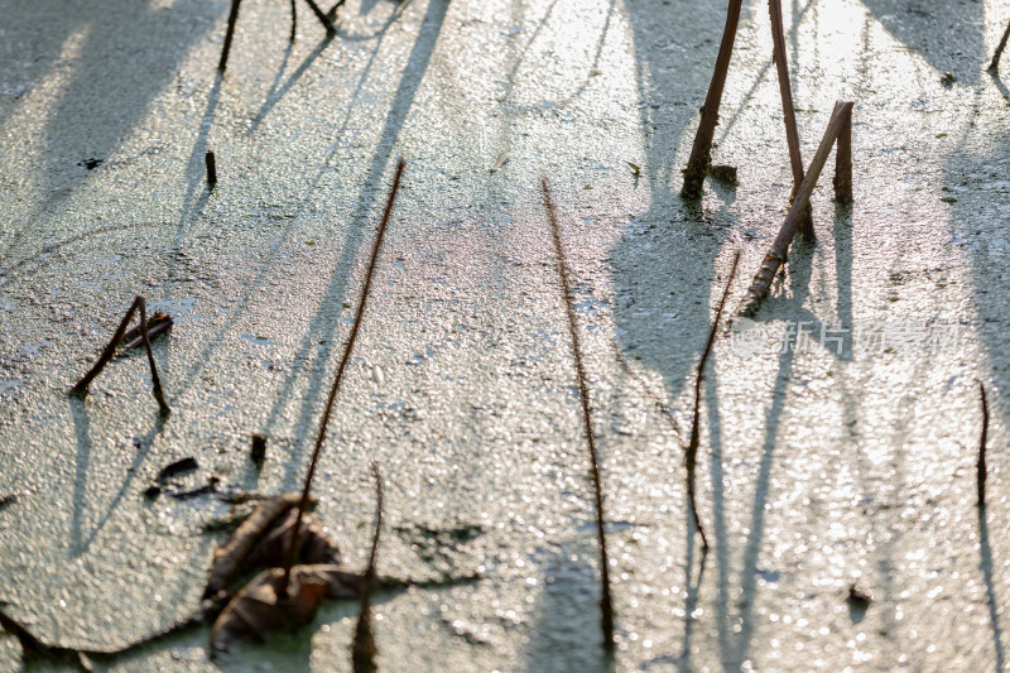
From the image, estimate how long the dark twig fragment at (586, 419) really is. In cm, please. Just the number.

43.0

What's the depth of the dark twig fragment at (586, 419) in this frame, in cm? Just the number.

132.2

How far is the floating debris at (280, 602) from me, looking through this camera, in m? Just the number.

1.347

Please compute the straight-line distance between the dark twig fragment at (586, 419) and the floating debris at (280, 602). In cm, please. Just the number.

32.6

